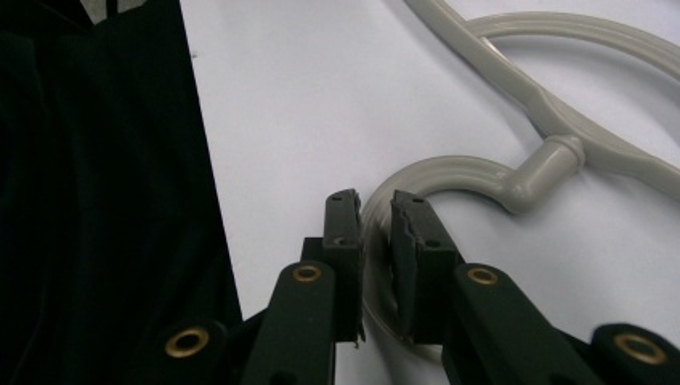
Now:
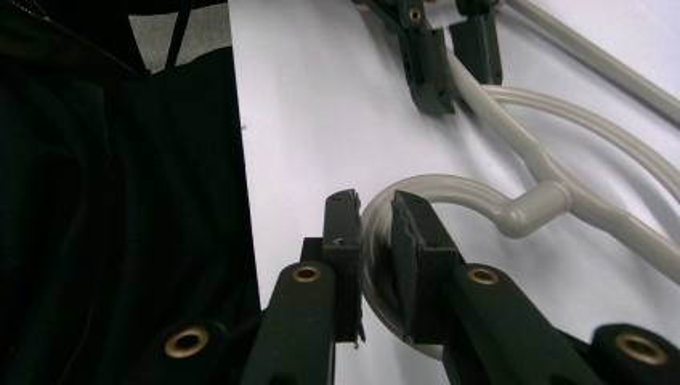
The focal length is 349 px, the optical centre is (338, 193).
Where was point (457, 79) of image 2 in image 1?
moved
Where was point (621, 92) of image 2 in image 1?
out of view
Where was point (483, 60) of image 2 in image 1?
moved
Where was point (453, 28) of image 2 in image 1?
moved
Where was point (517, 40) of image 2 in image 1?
out of view
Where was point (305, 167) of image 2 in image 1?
[277, 94]
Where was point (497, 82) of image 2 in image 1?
moved
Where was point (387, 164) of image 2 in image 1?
[375, 78]
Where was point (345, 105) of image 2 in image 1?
[317, 16]
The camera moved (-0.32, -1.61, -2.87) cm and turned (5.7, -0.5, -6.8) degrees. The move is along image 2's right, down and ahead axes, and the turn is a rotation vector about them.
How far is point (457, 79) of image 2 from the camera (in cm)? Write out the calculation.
In image 1: it moved, so can't triangulate
Estimated depth ≈ 16.7 cm
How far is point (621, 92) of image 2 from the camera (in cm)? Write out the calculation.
In image 1: out of view, so can't triangulate
Estimated depth ≈ 18.8 cm
